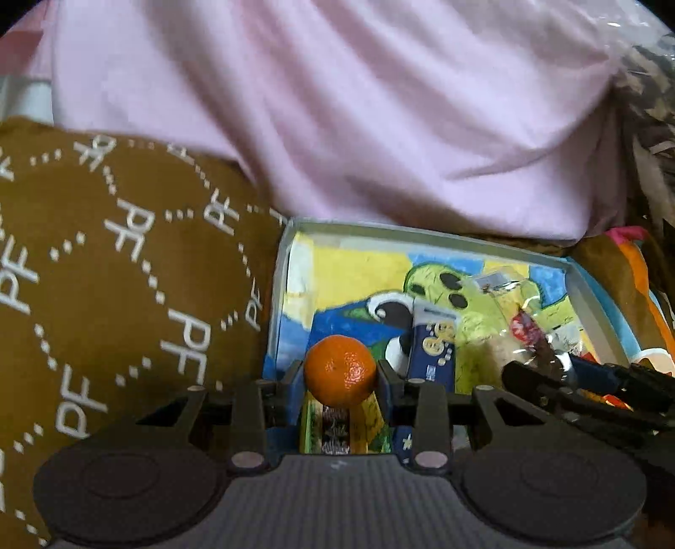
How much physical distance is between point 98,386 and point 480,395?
0.532 feet

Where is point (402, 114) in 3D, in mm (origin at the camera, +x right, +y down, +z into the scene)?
(60, -171, 259)

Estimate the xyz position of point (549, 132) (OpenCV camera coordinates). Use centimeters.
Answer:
(26.9, -20.6, 29.4)

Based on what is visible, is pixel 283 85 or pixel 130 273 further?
pixel 283 85

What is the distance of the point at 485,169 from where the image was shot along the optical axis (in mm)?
303

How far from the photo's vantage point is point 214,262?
0.586ft

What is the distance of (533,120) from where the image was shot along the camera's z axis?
0.933ft

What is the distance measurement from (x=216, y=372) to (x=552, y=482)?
0.154 metres

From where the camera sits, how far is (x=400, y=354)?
0.229 metres

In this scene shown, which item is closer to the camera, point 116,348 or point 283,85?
point 116,348

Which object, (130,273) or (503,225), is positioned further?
(503,225)

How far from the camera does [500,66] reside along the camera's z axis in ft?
0.839

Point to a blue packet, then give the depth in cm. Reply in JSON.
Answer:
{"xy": [435, 351], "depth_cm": 21.5}

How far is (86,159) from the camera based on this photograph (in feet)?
0.435

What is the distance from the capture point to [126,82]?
173 mm

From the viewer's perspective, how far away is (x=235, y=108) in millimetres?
208

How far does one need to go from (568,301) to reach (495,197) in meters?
0.158

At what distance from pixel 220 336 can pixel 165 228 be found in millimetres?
70
